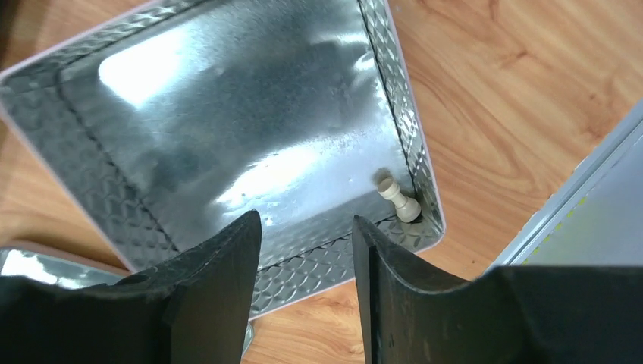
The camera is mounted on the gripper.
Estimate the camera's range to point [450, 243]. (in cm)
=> 26.2
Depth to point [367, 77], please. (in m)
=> 0.199
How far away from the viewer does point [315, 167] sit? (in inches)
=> 8.6
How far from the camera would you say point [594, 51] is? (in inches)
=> 8.3
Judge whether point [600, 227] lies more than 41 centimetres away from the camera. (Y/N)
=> N
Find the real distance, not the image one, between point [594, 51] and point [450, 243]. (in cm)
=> 16.3
